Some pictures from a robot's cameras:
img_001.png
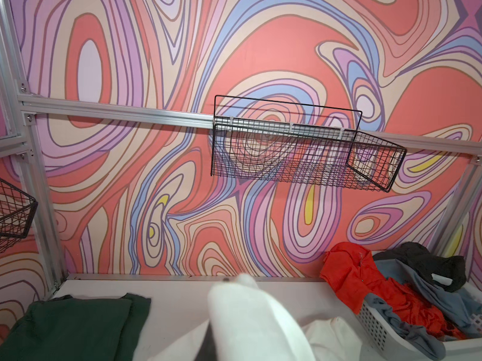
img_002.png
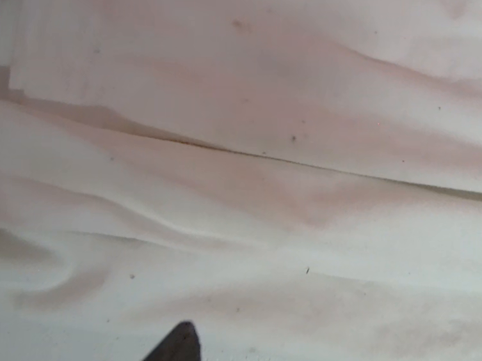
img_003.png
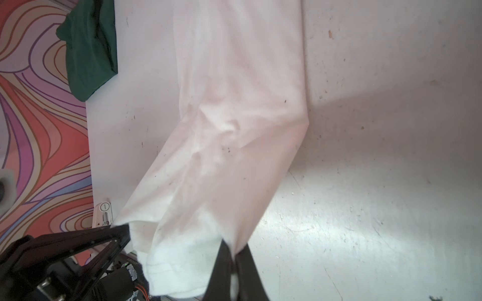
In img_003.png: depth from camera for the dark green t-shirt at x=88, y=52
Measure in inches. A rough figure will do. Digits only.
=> 17
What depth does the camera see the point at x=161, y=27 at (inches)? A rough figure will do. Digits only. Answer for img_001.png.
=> 17
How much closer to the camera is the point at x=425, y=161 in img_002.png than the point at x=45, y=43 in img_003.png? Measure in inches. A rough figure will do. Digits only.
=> 13
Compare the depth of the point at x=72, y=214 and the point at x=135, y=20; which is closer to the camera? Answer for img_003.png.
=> point at x=135, y=20
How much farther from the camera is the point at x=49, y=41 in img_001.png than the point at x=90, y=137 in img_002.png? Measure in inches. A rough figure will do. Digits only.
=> 9
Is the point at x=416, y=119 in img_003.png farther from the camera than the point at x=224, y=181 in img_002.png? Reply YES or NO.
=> NO
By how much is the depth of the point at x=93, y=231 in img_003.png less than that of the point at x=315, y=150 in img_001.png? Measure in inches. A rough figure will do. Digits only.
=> 16
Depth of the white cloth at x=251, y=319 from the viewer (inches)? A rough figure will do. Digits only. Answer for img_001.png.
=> 3
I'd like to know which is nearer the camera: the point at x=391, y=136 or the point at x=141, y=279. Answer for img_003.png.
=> point at x=391, y=136
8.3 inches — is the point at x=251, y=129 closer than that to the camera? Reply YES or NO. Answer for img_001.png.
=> NO
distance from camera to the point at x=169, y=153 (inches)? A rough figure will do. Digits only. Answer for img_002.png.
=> 8
